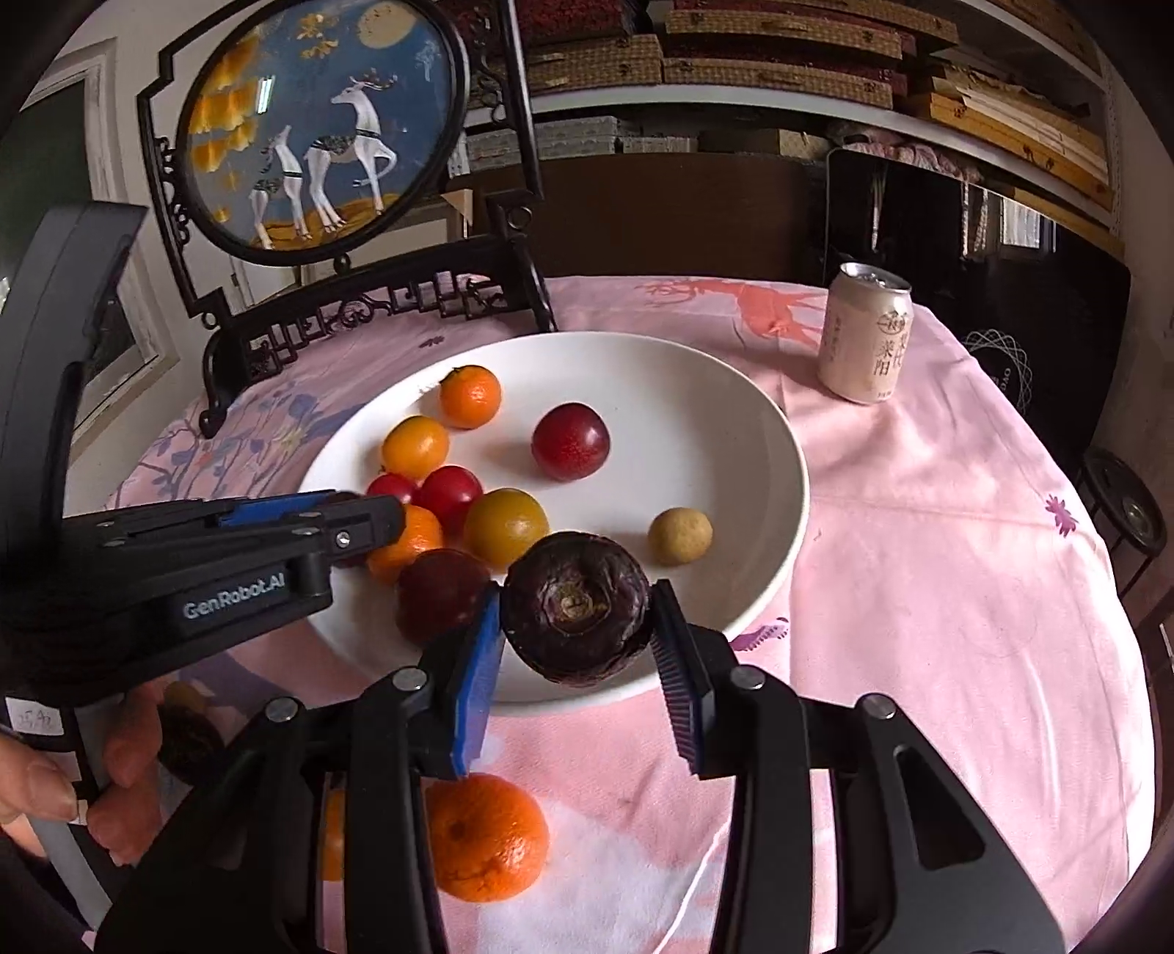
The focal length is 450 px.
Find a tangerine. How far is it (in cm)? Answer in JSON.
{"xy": [470, 392], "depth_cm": 25.8}
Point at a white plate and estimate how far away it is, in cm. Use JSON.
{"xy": [698, 439], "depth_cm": 24.5}
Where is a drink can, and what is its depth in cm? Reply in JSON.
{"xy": [870, 306], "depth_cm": 22.9}
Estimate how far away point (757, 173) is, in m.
0.750
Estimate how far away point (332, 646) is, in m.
0.137
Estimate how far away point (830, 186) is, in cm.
66.1
